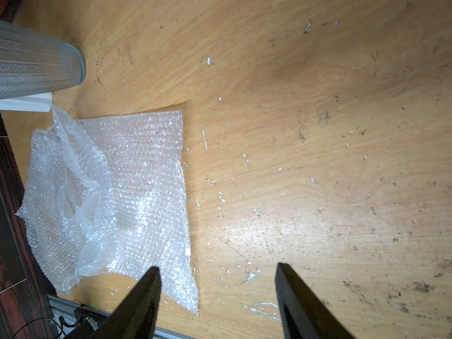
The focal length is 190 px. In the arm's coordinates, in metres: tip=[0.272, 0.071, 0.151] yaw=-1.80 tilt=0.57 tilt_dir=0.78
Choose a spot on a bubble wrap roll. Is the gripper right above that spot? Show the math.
Bubble wrap roll: at (102, 211)
Spot straight below the gripper: (274, 195)
Offset right in the image: about -0.323 m
Offset up in the image: about -0.076 m
Image right, in the arm's axes = (cos(yaw), sin(yaw)) = (cos(-1.80), sin(-1.80)) = (-0.227, -0.974)
Image up, in the arm's axes = (-sin(yaw), cos(yaw)) = (0.974, -0.227)
Move = offset right * image right + offset up * image up = -0.323 * (-0.227, -0.974) + (-0.076) * (0.974, -0.227) = (-0.001, 0.332) m
Goal = tip + move = (0.272, 0.071) + (-0.001, 0.332) = (0.271, 0.403) m
Distance to move = sqrt((-0.001)^2 + 0.332^2) = 0.332 m
Lined up (within 0.02 m)? 0.332 >= 0.02, so no
